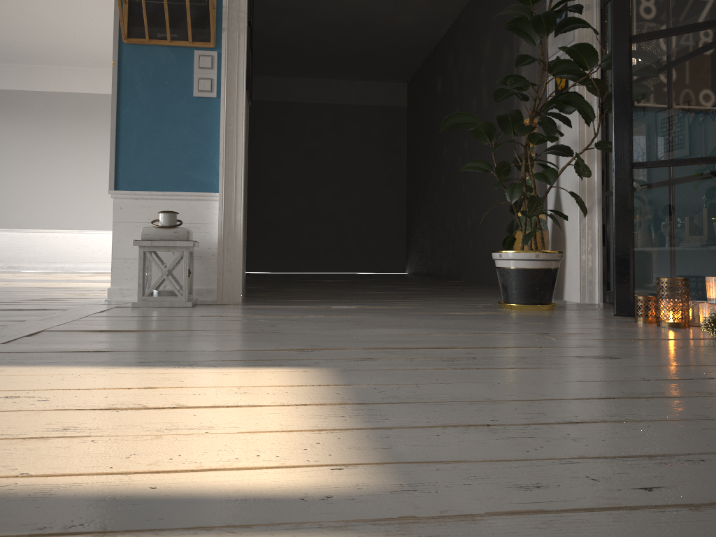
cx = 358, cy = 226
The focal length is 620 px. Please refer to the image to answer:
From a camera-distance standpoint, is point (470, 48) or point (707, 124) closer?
point (707, 124)

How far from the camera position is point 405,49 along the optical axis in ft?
26.9

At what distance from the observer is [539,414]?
3.33 feet

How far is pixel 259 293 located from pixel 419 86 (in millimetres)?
5512

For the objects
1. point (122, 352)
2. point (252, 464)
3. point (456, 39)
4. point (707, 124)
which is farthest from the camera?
point (456, 39)

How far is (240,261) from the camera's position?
3.38m

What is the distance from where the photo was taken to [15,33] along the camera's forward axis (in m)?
7.73

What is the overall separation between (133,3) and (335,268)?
644 centimetres

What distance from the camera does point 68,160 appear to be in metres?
9.05

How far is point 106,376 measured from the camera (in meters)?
1.30

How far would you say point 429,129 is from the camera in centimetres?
826

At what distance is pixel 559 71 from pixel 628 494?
9.19ft

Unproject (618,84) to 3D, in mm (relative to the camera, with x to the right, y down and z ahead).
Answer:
(1139, -618, 2706)

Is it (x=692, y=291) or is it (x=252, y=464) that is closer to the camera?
(x=252, y=464)

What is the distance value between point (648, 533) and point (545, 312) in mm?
2474

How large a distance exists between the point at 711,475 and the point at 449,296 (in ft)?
11.1

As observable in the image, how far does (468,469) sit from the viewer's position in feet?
2.46

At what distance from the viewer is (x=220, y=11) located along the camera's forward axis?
345 cm

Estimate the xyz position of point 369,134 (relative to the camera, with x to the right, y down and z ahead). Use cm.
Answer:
(18, -143, 965)

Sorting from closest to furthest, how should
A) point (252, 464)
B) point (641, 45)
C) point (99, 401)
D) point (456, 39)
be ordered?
point (252, 464) < point (99, 401) < point (641, 45) < point (456, 39)

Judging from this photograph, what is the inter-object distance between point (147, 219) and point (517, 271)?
196cm

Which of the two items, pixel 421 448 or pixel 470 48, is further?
pixel 470 48

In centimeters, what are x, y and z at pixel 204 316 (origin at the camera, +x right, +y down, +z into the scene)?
(-64, 38, 258)
